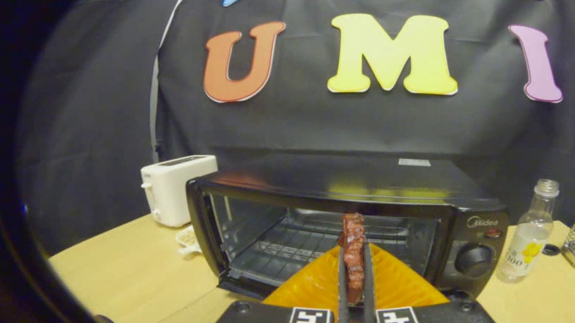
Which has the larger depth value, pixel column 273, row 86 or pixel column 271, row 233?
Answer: pixel column 273, row 86
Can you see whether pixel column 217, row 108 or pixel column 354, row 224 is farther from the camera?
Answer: pixel column 217, row 108
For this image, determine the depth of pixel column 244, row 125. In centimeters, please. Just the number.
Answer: 66.7
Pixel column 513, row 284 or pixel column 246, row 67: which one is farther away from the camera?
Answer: pixel column 246, row 67
